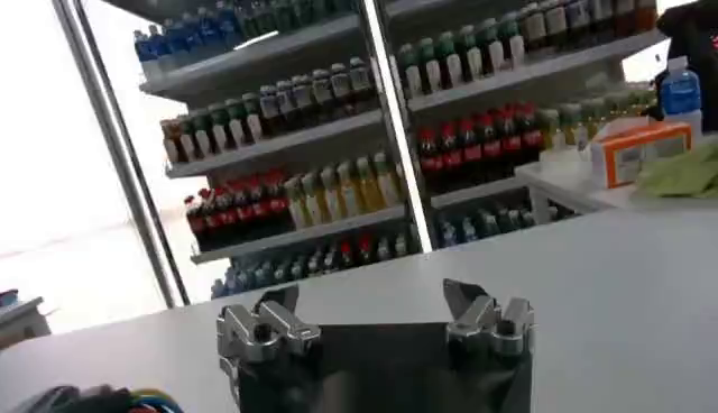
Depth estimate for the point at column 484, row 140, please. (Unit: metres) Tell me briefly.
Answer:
Approximately 1.32 meters.
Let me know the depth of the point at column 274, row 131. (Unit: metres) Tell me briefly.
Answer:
Close to 1.44 meters.
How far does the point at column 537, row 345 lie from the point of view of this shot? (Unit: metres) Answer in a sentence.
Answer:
Its depth is about 0.34 meters.
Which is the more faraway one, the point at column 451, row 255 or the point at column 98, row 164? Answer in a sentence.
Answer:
The point at column 98, row 164 sits farther back.
